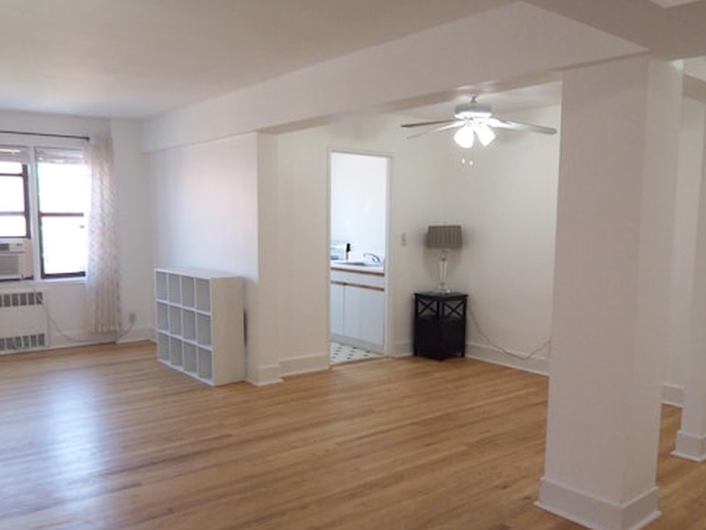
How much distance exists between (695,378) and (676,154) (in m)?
1.68

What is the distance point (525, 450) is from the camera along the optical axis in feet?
12.6

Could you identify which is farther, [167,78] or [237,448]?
[167,78]

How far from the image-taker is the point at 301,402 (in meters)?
4.84

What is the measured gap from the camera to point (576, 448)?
2.90m

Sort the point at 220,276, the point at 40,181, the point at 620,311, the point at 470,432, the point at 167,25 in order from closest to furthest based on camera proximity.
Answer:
the point at 620,311, the point at 167,25, the point at 470,432, the point at 220,276, the point at 40,181

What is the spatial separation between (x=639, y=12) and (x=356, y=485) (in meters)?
2.71

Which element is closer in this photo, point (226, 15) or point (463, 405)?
point (226, 15)

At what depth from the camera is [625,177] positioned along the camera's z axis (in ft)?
8.80

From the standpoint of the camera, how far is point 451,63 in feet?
10.7

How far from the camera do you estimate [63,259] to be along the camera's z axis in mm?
6953

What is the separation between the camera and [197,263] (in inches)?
249

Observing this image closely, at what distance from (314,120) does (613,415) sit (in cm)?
296

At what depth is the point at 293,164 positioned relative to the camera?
222 inches

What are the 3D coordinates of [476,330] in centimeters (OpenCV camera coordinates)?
(138, 74, 645)

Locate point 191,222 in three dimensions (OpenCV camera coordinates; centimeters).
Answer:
(-179, -47, 640)

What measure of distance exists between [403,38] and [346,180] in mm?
4141

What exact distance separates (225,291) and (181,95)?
1.90 metres

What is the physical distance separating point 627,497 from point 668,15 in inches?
84.9

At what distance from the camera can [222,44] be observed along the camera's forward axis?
3.76 meters

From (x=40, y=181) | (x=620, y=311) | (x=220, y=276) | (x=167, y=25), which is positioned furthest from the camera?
(x=40, y=181)

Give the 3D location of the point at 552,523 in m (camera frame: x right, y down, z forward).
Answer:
(1.01, 1.31, 2.90)

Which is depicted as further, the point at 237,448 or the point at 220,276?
the point at 220,276
